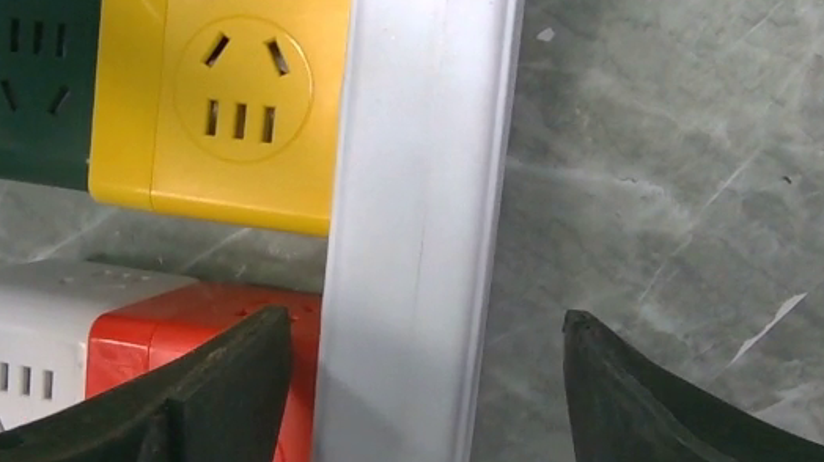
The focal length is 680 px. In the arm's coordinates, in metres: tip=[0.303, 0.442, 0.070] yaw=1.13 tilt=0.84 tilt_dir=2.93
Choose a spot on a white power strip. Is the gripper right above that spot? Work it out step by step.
White power strip: at (0, 319)
Spot straight below the gripper: (424, 322)
Error right in the picture ≈ -0.110 m
Error up in the picture ≈ -0.004 m
Picture right, in the arm's axes = (cos(yaw), sin(yaw)) = (cos(1.13), sin(1.13)) = (0.427, 0.904)
Picture up, in the arm's axes = (-sin(yaw), cos(yaw)) = (-0.904, 0.427)
Move = error right × picture right + error up × picture up = -0.110 × (0.427, 0.904) + (-0.004) × (-0.904, 0.427) = (-0.043, -0.101) m
Target = tip + move = (0.303, 0.442) + (-0.043, -0.101) = (0.260, 0.341) m
Length of the move = √((-0.043)² + (-0.101)²) = 0.110 m
Lined up (within 0.02 m)? 0.110 ≥ 0.02, so no
